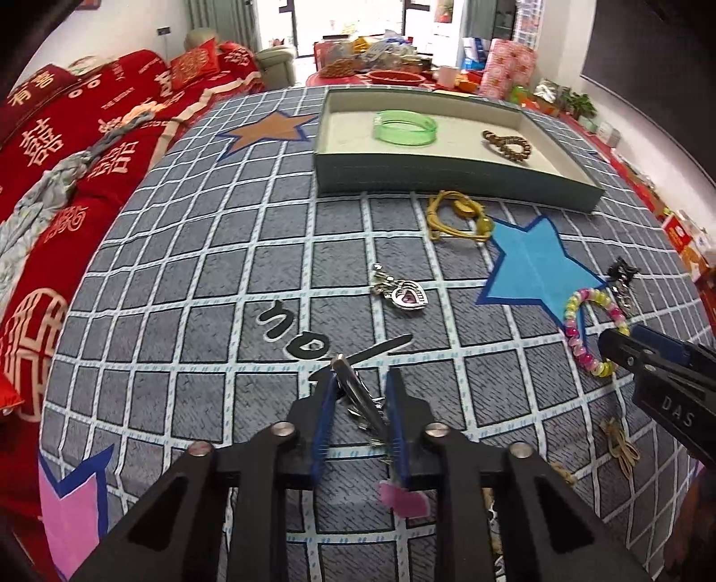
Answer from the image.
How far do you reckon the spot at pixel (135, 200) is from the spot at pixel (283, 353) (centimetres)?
27.6 cm
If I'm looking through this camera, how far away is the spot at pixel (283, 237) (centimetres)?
17.7 cm
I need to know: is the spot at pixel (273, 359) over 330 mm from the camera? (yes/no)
no
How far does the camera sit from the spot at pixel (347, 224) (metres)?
0.182 m
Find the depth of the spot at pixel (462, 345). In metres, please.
0.137 m
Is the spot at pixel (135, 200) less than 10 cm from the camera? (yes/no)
no
